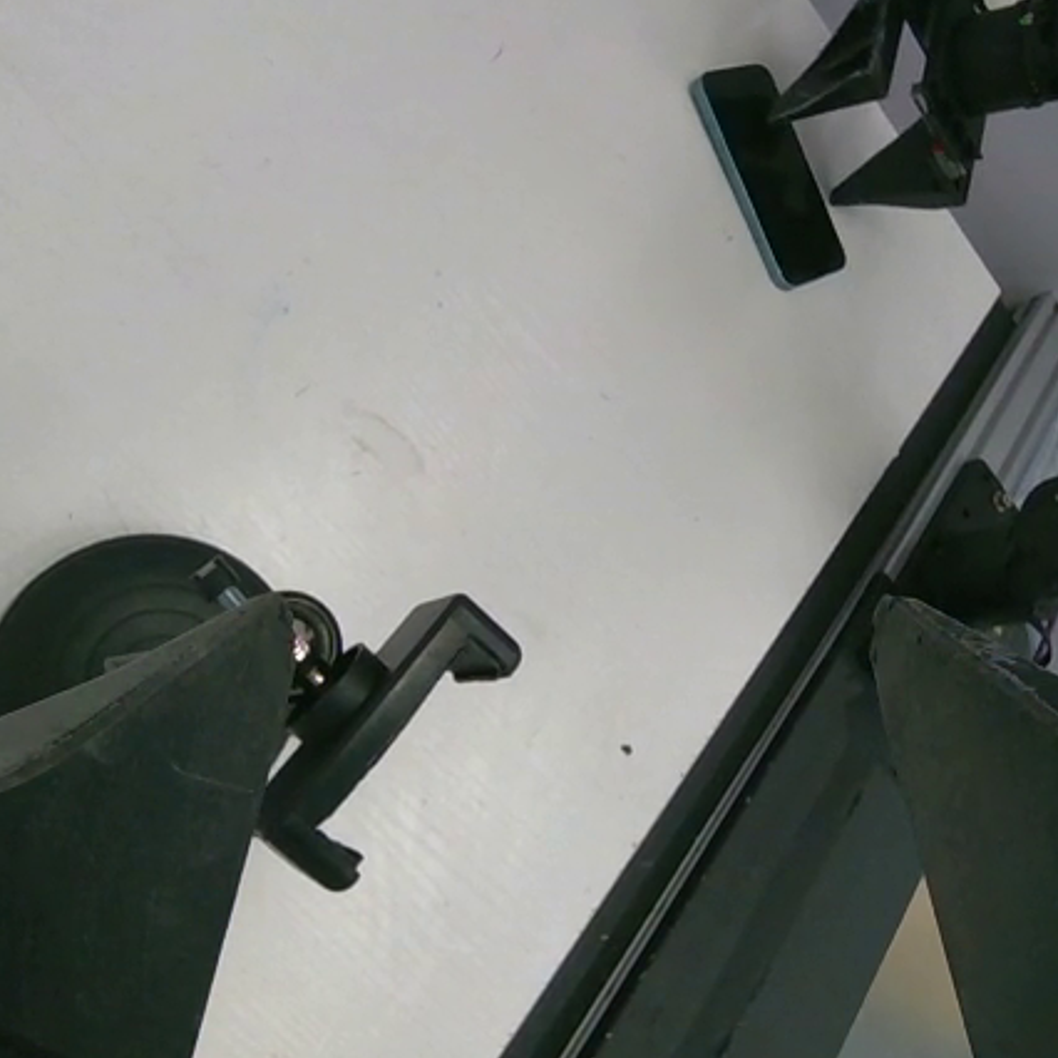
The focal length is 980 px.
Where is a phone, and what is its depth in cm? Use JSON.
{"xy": [771, 180], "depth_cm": 62.9}
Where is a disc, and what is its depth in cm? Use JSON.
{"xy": [120, 597], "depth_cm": 36.2}
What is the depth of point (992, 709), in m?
0.11
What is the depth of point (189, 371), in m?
0.41
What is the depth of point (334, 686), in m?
0.23
